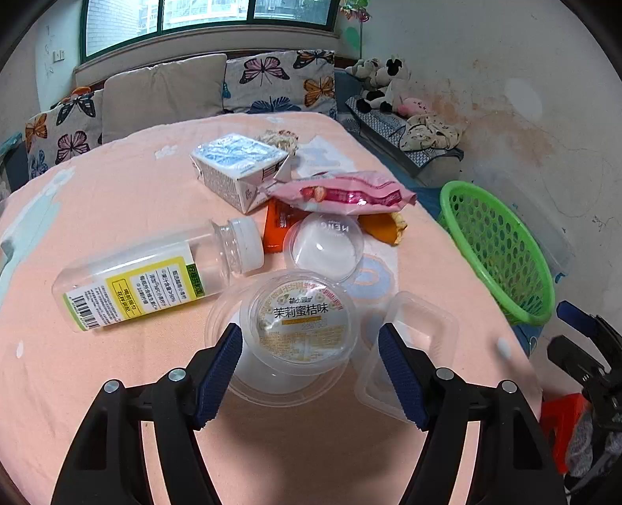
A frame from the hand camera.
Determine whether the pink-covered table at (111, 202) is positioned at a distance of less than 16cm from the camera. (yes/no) No
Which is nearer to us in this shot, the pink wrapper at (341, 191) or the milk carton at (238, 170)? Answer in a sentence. Looking at the pink wrapper at (341, 191) and the milk carton at (238, 170), the camera sits closer to the pink wrapper.
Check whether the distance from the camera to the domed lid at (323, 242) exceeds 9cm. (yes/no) Yes
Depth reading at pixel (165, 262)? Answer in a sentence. Seen from the camera, pixel (165, 262) lies at a depth of 12.7cm.
